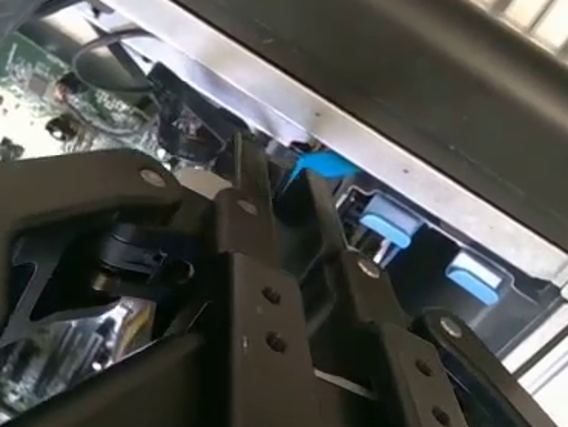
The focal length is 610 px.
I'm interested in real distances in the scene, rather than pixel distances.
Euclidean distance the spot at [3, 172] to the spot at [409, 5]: 10.7 centimetres
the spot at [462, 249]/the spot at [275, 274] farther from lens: The spot at [462, 249]
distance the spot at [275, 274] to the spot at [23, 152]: 31.4 centimetres
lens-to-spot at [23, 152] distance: 37.0 centimetres
